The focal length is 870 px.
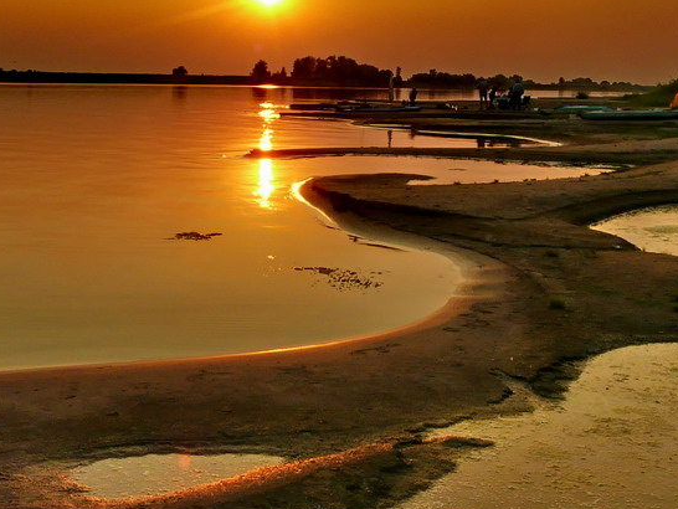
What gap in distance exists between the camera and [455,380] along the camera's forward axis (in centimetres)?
1038

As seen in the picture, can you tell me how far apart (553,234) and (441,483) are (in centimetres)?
1355

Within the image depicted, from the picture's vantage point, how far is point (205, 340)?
42.3 ft

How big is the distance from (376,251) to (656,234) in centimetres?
714

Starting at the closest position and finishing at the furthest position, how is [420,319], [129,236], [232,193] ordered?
[420,319] → [129,236] → [232,193]

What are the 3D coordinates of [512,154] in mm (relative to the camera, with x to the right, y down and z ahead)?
(8533, -4979, 43602)

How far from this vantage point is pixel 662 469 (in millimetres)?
8253

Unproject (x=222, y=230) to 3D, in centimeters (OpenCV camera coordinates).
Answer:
(-312, -65, 2303)

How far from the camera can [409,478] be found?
764cm

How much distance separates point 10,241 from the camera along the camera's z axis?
20611mm

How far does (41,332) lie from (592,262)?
10437 millimetres

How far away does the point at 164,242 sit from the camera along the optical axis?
2104 centimetres

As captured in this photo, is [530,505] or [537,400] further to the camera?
[537,400]

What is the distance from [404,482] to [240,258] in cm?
1213

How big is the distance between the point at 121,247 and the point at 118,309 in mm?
5907

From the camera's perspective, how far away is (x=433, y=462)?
8.02 m

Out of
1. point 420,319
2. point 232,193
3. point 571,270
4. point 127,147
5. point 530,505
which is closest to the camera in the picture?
point 530,505

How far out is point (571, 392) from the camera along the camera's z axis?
33.8 feet

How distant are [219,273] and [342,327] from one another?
15.0 feet

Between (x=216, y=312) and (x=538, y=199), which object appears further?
(x=538, y=199)

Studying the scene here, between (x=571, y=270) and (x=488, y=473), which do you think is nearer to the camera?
(x=488, y=473)

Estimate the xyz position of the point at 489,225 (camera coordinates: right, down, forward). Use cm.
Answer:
(362, -72, 2129)

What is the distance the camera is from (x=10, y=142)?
52.3 metres
